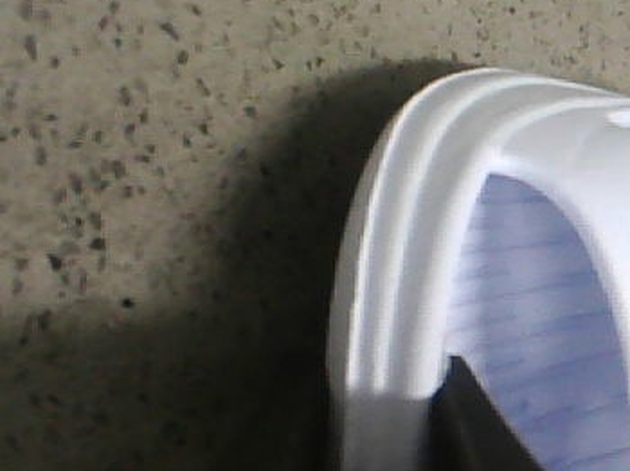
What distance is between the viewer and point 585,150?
0.128 metres

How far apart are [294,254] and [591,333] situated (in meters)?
0.048

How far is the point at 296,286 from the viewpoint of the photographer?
0.143 meters

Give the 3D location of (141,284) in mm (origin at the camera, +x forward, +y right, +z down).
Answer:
(124, -24, 7)

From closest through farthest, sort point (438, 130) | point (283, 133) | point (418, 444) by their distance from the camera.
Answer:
point (418, 444) < point (438, 130) < point (283, 133)

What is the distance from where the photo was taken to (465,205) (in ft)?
0.363

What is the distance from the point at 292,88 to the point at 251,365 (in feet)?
0.146

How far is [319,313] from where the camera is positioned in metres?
0.146

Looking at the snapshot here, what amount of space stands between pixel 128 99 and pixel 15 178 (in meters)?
0.019

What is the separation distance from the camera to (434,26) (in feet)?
0.561

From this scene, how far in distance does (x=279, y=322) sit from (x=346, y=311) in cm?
4.0

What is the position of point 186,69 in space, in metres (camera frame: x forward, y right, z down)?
(0.130, -0.019, -0.024)

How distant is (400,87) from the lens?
163 millimetres

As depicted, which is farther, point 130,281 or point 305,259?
point 305,259

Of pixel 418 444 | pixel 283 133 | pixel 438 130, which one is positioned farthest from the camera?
pixel 283 133

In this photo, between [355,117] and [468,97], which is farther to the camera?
[355,117]

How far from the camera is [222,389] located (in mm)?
132

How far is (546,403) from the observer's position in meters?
0.140

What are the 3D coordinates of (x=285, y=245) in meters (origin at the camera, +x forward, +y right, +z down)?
(0.142, -0.005, 0.002)

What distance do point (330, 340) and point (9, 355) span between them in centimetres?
3.9

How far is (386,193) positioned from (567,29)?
0.387ft

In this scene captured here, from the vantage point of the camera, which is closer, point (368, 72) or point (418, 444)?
point (418, 444)

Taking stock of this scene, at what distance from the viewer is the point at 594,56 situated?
0.215 metres
